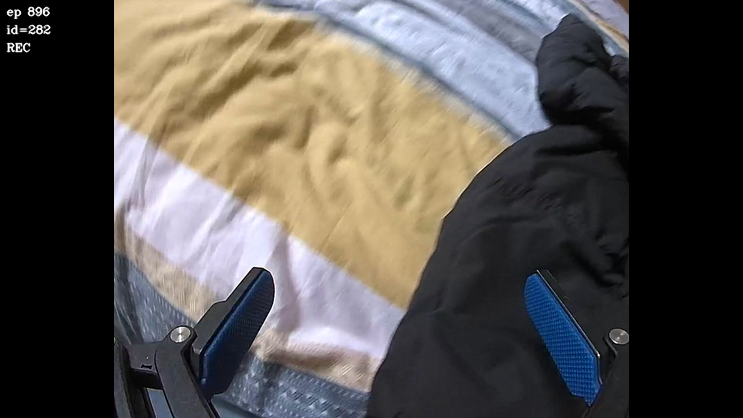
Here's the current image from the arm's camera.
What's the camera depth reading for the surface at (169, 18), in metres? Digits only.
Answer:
0.198
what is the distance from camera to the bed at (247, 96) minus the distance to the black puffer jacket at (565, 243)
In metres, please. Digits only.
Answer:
0.051
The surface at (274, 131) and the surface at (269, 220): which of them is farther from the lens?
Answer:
surface at (274, 131)
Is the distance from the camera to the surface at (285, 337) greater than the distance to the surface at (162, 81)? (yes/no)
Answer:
No.
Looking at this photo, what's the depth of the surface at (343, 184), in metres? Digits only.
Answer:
0.198
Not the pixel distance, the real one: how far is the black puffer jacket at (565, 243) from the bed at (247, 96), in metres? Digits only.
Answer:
0.235
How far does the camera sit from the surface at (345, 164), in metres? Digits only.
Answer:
0.205
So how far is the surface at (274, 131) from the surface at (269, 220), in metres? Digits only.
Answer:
0.066
